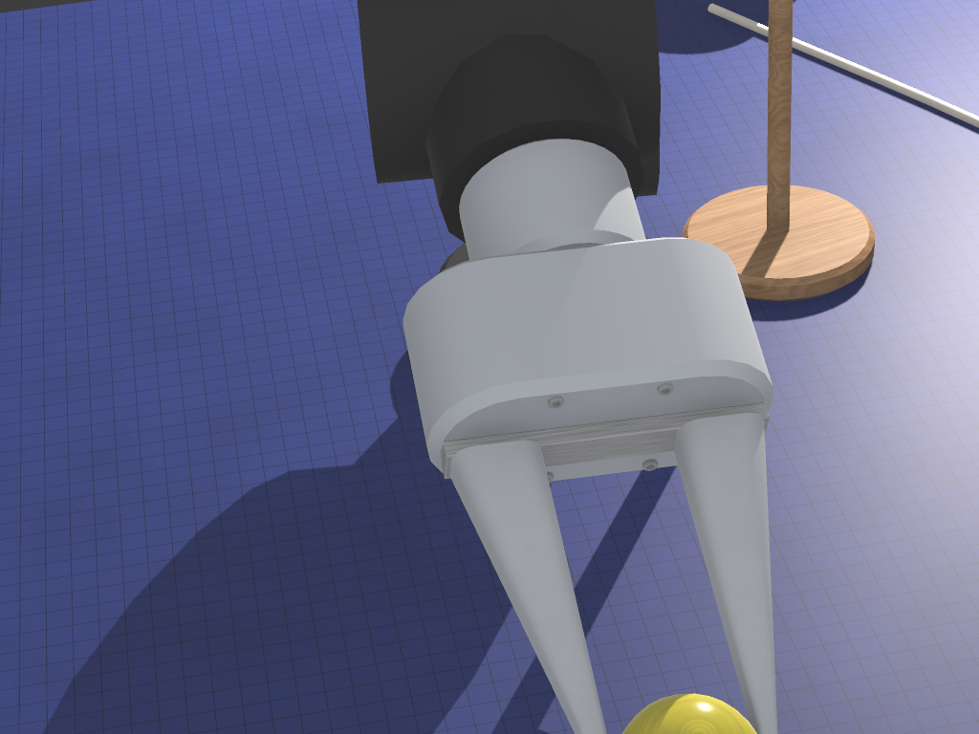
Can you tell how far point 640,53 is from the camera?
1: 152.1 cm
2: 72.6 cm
2

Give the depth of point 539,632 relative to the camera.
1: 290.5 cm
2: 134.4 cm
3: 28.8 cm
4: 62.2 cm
4

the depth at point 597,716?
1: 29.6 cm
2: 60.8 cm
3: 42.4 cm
2

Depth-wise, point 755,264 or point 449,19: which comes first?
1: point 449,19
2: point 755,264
1

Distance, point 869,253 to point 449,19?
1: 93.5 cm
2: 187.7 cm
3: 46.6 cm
3

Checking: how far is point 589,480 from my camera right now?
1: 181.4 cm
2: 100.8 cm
2

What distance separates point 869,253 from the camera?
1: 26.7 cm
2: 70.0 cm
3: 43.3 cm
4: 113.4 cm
4

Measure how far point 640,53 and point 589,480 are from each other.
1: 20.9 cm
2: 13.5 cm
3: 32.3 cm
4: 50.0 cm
3

